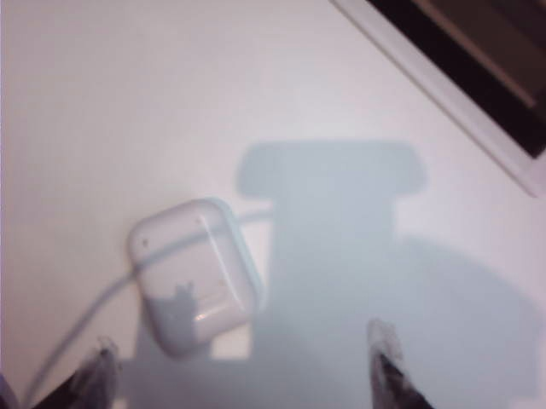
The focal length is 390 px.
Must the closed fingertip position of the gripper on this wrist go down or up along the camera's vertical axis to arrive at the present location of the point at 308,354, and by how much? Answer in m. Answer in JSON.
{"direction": "down", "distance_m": 0.029}

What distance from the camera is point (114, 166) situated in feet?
0.61

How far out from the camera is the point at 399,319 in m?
0.17

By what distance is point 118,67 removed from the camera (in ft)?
0.65

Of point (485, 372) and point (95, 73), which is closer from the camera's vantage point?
point (485, 372)

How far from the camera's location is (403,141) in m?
0.19

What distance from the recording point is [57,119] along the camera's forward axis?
0.19 m

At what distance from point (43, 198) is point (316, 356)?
0.478 ft

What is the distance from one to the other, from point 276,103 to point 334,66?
36 millimetres

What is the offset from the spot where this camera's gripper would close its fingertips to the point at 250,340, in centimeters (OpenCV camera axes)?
(-0.3, 2.3, 7.6)

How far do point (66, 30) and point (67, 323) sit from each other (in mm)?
146

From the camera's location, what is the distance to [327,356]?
6.70 inches

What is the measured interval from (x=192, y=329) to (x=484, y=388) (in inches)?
5.01

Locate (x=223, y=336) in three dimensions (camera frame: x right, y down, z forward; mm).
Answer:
(-24, 59, 172)

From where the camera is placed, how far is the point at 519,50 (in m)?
0.20

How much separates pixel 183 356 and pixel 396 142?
140 millimetres

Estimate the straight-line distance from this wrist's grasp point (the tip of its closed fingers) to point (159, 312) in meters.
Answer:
0.07

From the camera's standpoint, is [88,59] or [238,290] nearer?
[238,290]

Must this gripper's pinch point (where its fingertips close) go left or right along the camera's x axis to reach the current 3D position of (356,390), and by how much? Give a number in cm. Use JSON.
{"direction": "right", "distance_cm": 4.3}

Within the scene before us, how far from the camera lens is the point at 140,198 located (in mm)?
184

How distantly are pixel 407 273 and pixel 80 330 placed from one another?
148mm

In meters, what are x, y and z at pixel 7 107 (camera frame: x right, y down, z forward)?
(-0.134, -0.047, 0.192)

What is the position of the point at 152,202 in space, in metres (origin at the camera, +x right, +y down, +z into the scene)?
(-0.059, 0.000, 0.183)

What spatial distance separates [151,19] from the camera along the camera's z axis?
0.20 metres

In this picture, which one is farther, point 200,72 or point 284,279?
point 200,72
